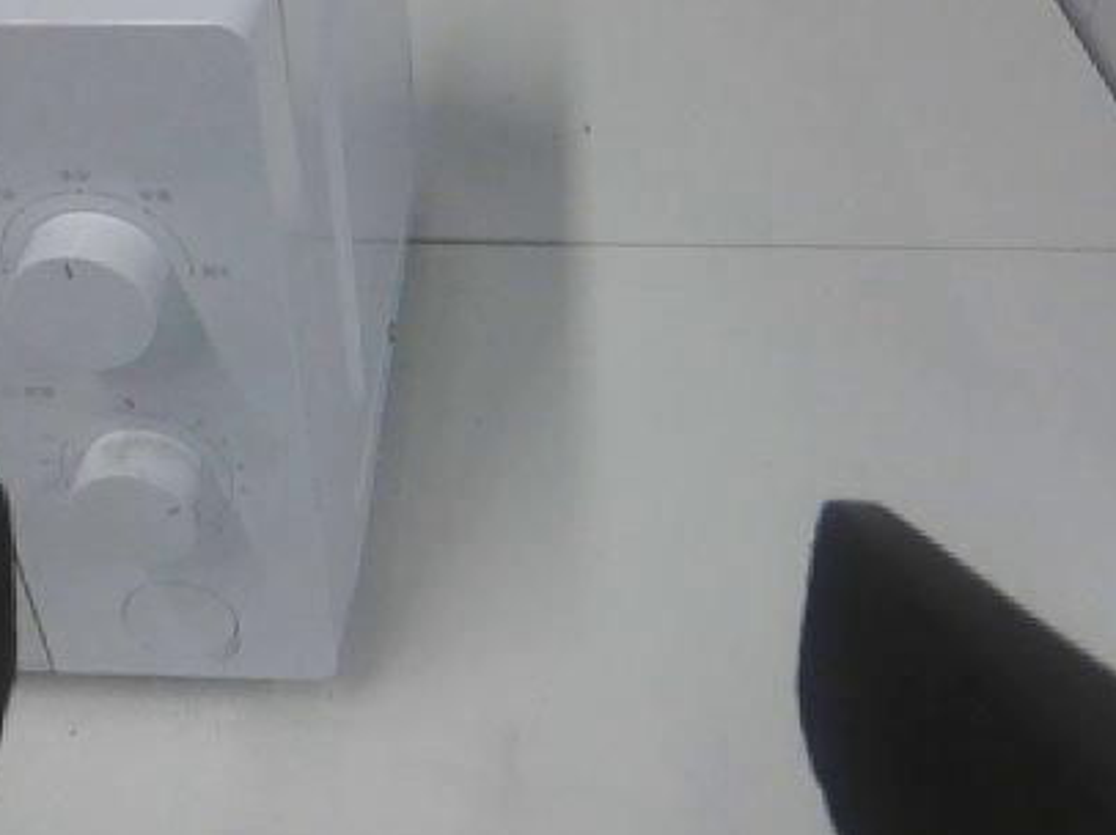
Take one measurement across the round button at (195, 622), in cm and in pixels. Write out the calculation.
Real span: about 3.5 cm
Edge pixels: (125, 622), (237, 622)
Span in the image = 237 - 125 = 112 px
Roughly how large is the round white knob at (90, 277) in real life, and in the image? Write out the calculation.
Real span: about 3.9 cm
Edge pixels: (63, 361), (112, 215)
Span in the image = sqrt((112 - 63)^2 + (361 - 215)^2) = 154 px
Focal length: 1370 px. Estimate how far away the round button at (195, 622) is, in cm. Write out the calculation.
Distance = focal length * real span / span in the image = 1370 * 3.5 / 112 = 42.8 cm
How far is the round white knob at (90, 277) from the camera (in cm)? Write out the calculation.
Distance = focal length * real span / span in the image = 1370 * 3.9 / 154 = 34.7 cm
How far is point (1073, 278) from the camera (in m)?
0.578
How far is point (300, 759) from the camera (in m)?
0.427
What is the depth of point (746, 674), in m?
0.440
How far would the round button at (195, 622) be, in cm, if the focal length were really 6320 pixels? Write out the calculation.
Distance = focal length * real span / span in the image = 6320 * 3.5 / 112 = 197.5 cm
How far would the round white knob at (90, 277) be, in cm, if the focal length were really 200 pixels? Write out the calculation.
Distance = focal length * real span / span in the image = 200 * 3.9 / 154 = 5.1 cm
